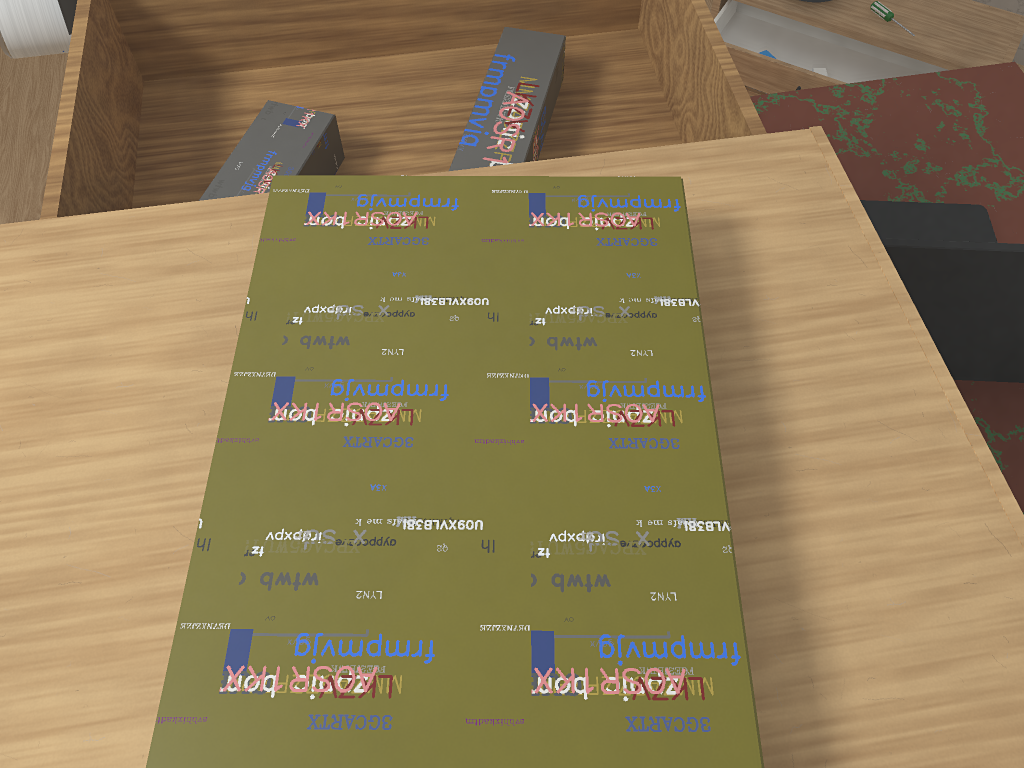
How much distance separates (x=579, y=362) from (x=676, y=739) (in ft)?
0.42

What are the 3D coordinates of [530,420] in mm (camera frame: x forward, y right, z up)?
(295, 6, -12)

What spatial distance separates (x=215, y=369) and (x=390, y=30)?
357mm

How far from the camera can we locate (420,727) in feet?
0.79

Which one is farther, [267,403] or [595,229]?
[595,229]

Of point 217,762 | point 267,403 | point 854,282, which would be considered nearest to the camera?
point 217,762

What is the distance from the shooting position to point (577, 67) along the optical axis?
2.018 feet

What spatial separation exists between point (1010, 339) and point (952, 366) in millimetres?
64

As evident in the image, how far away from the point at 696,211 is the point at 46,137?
8.090 ft

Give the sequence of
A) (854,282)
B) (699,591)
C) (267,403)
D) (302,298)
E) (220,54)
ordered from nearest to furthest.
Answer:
(699,591)
(267,403)
(302,298)
(854,282)
(220,54)

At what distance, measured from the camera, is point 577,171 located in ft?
1.33

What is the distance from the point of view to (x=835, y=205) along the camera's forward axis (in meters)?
0.39

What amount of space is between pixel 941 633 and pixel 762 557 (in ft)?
0.20

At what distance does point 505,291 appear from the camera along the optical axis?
0.32 meters

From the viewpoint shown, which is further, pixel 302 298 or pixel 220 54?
pixel 220 54

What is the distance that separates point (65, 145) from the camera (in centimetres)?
45.3

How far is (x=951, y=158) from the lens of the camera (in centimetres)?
106.2

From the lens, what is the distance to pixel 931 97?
44.16 inches

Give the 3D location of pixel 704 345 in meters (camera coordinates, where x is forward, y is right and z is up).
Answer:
(0.312, 0.070, 0.014)

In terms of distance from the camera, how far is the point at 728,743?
0.24m

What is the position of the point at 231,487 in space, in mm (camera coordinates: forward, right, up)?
(281, -91, -34)

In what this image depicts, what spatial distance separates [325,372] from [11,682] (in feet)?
0.47

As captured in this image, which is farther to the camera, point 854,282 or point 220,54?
point 220,54
